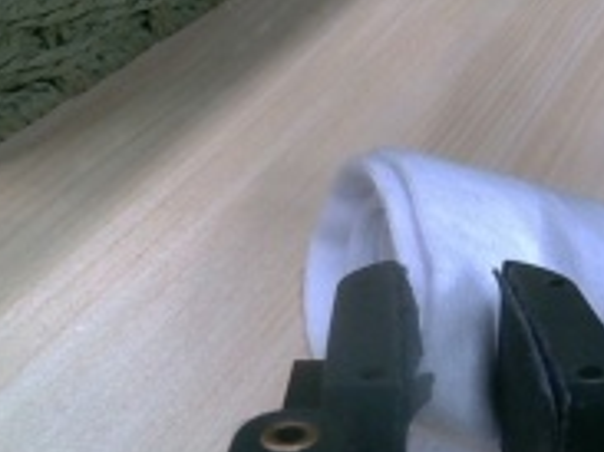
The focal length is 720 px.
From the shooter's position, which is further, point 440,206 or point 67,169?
point 67,169

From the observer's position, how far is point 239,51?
7.68 inches

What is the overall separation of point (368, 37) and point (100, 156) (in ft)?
0.299

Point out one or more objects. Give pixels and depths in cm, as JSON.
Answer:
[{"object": "sock", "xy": [476, 229], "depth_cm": 11.1}]

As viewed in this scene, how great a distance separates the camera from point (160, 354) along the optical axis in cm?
13.8

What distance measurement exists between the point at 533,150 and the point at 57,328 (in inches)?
5.43

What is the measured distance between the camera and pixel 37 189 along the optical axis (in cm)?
15.3

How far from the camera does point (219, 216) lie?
161mm

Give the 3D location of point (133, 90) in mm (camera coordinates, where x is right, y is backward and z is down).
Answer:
(-39, -176, -31)

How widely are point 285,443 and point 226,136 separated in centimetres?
12.0

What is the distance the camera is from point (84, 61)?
0.163m

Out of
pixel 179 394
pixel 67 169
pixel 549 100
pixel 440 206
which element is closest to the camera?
pixel 440 206

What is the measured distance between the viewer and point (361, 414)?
0.226 ft

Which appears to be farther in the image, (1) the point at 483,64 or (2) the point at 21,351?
(1) the point at 483,64

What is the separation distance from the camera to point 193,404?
5.26 inches

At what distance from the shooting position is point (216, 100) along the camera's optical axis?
18.2 centimetres

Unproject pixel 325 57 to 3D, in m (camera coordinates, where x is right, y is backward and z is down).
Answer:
(0.007, -0.203, -0.046)
